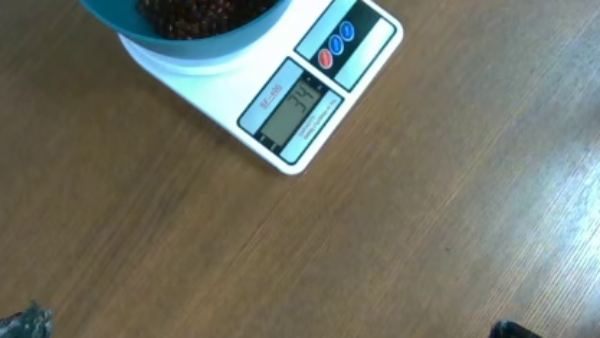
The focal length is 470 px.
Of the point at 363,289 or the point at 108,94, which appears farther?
the point at 108,94

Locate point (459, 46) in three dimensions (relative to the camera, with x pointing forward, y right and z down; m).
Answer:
(0.393, 0.131, -0.100)

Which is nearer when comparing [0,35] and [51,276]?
[51,276]

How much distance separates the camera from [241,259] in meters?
0.35

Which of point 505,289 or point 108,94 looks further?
point 108,94

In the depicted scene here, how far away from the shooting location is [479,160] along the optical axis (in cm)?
37.4

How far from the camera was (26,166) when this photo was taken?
36.5cm

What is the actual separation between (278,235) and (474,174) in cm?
15.9

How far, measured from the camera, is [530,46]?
39.4 cm

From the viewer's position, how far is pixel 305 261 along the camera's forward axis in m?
0.35

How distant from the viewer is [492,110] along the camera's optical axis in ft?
1.25

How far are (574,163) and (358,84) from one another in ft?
0.59

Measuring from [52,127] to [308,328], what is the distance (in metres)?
0.26

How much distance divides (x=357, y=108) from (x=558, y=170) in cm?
16.4

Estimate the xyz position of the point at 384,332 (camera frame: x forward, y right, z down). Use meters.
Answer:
(0.346, 0.062, 0.121)

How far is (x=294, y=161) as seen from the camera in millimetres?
354

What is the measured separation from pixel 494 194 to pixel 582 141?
8.4cm

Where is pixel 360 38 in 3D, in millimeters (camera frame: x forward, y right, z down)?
(373, 47, -103)

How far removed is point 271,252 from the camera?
35.6 centimetres

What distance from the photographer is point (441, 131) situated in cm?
37.8

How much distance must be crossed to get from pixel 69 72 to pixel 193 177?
0.462 feet
